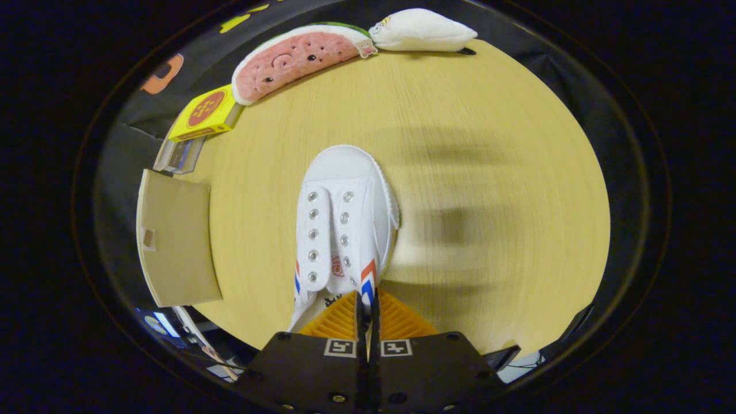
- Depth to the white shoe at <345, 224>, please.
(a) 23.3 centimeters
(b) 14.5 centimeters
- (b)
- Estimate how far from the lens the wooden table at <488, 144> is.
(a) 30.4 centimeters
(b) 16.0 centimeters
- (b)
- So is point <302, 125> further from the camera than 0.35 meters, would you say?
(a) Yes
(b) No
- (b)
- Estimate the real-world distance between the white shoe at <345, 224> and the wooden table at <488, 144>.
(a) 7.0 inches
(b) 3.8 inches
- (a)
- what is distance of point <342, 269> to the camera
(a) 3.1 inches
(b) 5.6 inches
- (b)
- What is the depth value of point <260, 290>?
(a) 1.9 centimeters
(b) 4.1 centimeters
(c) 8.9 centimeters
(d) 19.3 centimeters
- (d)
